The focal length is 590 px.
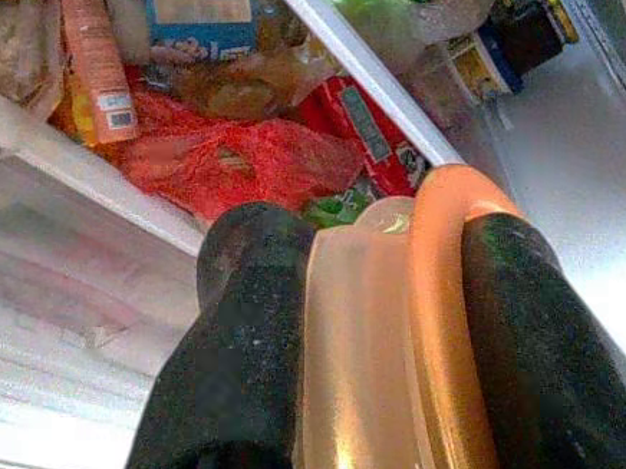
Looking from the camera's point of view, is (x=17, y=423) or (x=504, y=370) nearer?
(x=504, y=370)

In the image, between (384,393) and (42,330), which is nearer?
(384,393)

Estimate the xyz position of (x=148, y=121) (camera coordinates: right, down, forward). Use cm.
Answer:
(-11.0, -7.6, 39.5)

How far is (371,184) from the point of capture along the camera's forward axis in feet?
1.571

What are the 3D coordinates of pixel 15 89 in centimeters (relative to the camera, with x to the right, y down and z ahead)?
(-16.9, -8.3, 33.5)

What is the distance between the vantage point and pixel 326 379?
7.1 centimetres

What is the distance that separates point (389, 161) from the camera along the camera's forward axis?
48.2cm

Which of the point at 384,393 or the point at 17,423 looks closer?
the point at 384,393

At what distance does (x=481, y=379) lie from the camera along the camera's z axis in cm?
6.6

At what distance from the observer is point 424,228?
8.1 cm

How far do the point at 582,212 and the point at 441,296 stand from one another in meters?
0.584

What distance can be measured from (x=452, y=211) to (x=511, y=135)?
0.635m

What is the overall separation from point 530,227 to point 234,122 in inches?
13.89

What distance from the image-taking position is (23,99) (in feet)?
1.117

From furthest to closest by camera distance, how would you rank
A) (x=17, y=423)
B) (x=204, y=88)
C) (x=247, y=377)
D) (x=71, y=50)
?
(x=17, y=423)
(x=204, y=88)
(x=71, y=50)
(x=247, y=377)

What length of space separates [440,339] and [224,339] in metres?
0.025

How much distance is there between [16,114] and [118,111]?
55 mm

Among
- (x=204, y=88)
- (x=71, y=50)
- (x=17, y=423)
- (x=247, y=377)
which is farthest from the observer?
(x=17, y=423)

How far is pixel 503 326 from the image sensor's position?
65 millimetres

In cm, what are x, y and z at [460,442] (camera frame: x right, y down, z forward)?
(1.6, 2.2, 6.2)

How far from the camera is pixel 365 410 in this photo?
68 mm

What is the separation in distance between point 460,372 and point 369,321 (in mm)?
13

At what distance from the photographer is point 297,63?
42.8cm
